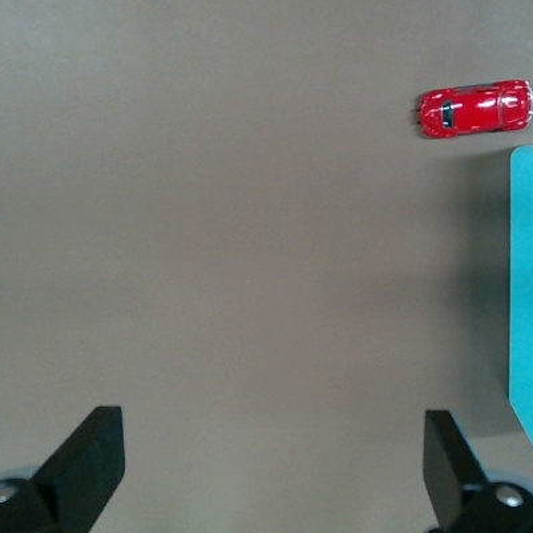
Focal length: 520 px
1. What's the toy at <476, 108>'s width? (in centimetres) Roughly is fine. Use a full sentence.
In reality, the toy at <476, 108> is 4 cm wide.
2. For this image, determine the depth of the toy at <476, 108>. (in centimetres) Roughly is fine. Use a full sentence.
The camera is separated from the toy at <476, 108> by 48 cm.
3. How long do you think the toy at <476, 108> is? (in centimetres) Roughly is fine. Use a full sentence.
Based on the photo, the length of the toy at <476, 108> is estimated at 11 cm.
